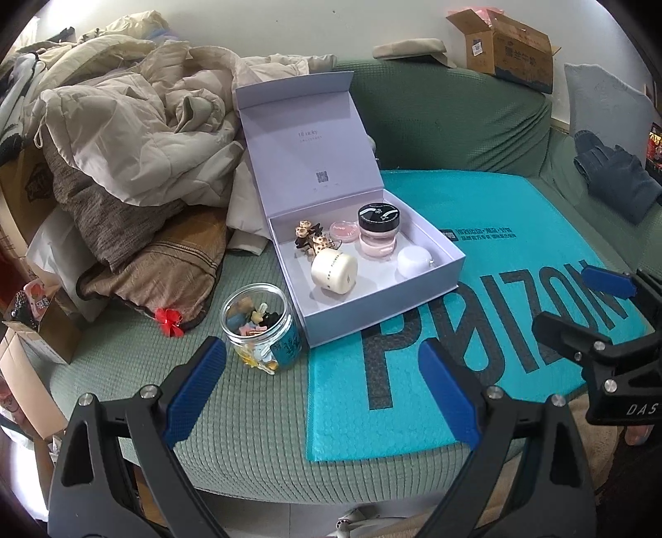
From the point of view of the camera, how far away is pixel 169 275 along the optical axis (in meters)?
0.332

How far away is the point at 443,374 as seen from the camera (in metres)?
0.082

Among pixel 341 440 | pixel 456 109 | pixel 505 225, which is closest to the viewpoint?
pixel 341 440

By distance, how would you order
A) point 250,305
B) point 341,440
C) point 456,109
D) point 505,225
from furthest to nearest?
point 456,109, point 505,225, point 250,305, point 341,440

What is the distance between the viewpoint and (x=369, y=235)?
1.269 feet

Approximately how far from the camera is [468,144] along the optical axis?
0.634 meters

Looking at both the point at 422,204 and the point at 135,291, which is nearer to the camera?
the point at 135,291

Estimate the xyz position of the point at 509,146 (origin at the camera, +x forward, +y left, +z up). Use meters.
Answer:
(0.610, -0.618, 0.422)

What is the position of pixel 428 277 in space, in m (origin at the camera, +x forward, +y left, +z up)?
(0.282, -0.120, -0.006)

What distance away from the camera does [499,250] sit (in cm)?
36.9

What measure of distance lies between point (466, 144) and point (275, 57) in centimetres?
61.6

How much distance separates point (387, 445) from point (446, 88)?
0.823 metres

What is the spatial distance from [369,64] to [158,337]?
0.783 metres

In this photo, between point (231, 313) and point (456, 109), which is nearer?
point (231, 313)

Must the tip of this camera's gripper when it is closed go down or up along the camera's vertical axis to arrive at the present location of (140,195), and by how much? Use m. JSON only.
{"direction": "up", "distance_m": 0.140}

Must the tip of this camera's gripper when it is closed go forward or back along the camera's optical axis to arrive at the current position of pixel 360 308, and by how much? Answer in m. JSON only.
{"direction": "forward", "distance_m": 0.139}

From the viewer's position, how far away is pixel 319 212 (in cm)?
44.1

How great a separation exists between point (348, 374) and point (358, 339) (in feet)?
0.154

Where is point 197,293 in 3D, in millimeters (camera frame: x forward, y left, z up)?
(357, 199, -33)

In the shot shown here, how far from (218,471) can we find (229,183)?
0.453 metres

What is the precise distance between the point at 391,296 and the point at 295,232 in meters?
0.227

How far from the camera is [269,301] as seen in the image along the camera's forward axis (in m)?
0.294

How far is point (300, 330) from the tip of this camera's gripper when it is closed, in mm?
177

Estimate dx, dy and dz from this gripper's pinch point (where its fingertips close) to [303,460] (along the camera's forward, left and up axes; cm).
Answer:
(6.4, 2.2, -14.7)

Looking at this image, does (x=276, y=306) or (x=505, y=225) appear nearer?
(x=276, y=306)

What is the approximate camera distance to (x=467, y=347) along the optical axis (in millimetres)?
257

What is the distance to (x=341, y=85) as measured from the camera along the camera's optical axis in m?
0.425
